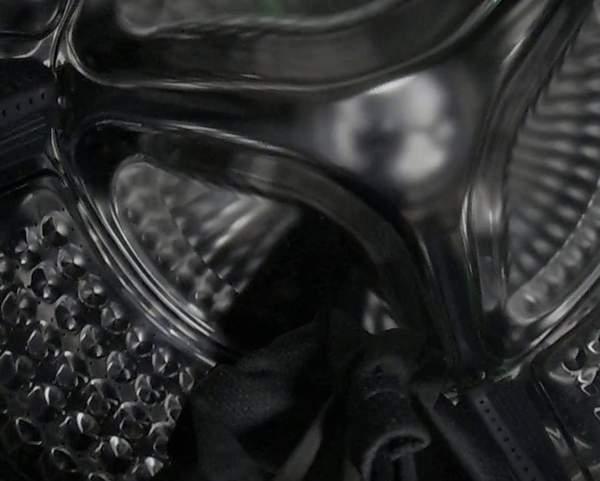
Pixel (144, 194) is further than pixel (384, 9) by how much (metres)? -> 0.098m.
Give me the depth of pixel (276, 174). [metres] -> 0.200m.
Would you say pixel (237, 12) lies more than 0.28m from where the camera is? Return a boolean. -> False
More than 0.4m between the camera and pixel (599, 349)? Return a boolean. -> False
